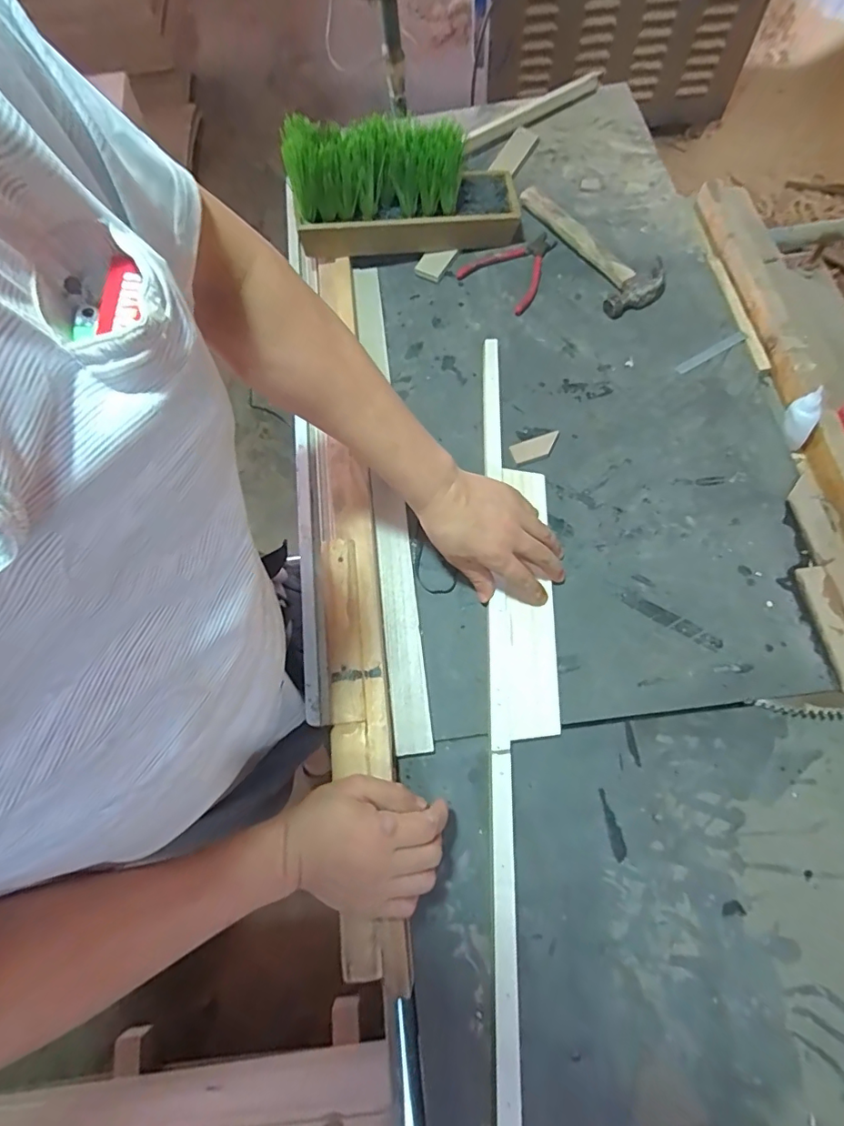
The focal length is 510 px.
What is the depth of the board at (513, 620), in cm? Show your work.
Edge pixels: (513, 470), (527, 740)
Actual span across the line of sight ~ 29.3 cm
Span in the image = sqrt((527 - 513)**2 + (740 - 470)**2) = 270 px
Distance = focal length * actual span / span in the image = 510 * 29.3 / 270 = 55.3 cm
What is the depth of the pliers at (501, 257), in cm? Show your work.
Edge pixels: (554, 243), (514, 310)
Actual span across the line of sight ~ 11.4 cm
Span in the image = sqrt((554 - 514)**2 + (310 - 243)**2) = 78 px
Distance = focal length * actual span / span in the image = 510 * 11.4 / 78 = 74.5 cm
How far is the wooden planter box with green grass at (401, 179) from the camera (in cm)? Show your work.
Edge pixels: (290, 191), (511, 177)
Actual span across the line of sight ~ 30.0 cm
Span in the image = sqrt((511 - 290)**2 + (191 - 177)**2) = 221 px
Distance = focal length * actual span / span in the image = 510 * 30.0 / 221 = 69.2 cm
